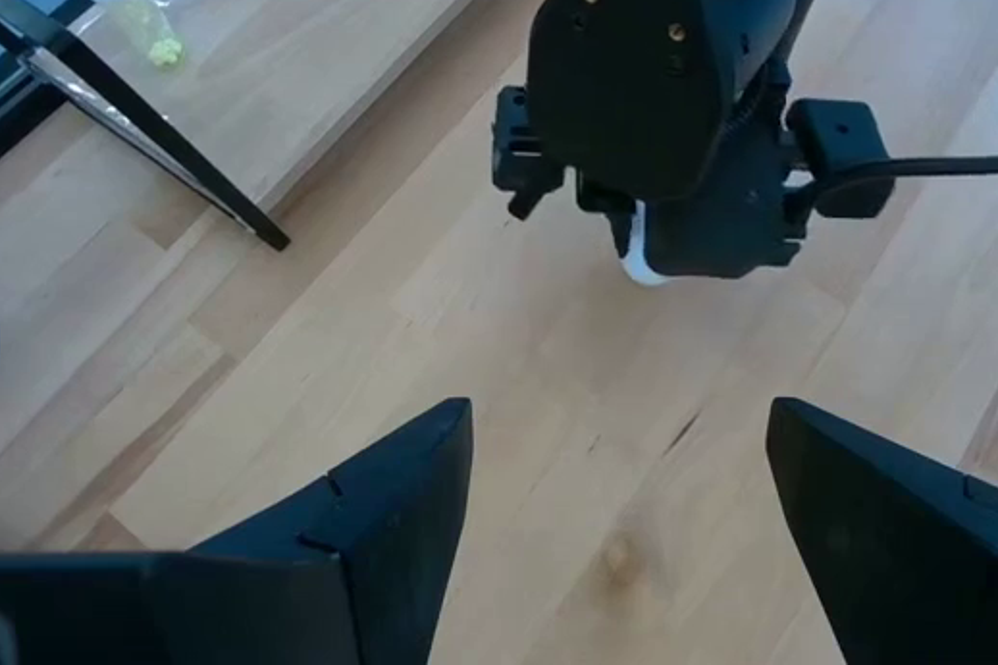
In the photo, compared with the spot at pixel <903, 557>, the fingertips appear higher.
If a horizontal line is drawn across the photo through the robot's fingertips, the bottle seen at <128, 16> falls above it.
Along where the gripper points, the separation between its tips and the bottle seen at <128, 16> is 30.0 centimeters.
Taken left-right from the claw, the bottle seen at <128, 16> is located 26.3 centimeters left.
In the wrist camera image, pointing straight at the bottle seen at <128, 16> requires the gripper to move up.
